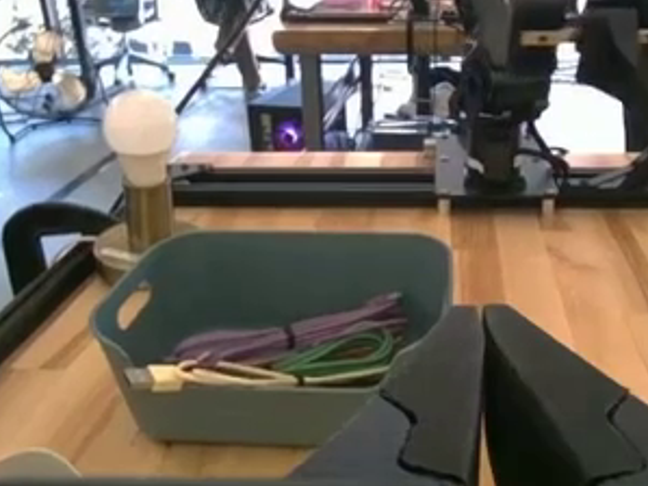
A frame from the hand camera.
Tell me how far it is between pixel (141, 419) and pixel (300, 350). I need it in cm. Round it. 10 cm
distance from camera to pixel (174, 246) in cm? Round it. 51 cm
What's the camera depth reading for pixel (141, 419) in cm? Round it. 42 cm
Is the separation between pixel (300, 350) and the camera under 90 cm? yes
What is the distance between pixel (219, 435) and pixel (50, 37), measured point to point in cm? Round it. 427 cm
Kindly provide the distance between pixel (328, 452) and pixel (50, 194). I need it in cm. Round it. 358 cm
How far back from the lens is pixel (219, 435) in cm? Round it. 42 cm
